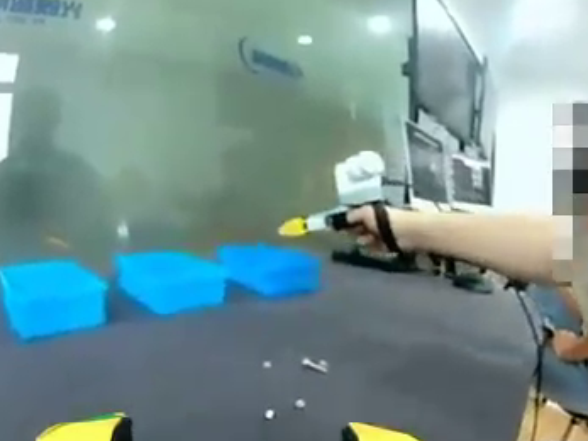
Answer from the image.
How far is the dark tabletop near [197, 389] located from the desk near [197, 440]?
~0.069 meters

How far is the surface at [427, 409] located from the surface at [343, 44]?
~1.166 meters

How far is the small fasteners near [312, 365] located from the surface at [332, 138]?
~0.908 meters

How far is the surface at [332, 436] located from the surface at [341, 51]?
~1.181 meters

